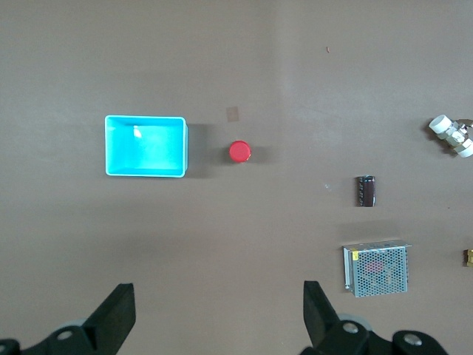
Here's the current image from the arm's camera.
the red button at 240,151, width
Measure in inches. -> Looks like 1.6 inches.
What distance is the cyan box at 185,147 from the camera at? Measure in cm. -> Estimated at 52.5 centimetres.
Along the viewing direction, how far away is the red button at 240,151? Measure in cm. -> It's about 51.3 centimetres away.
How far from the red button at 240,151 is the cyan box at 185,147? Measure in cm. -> I get 10.3 centimetres.
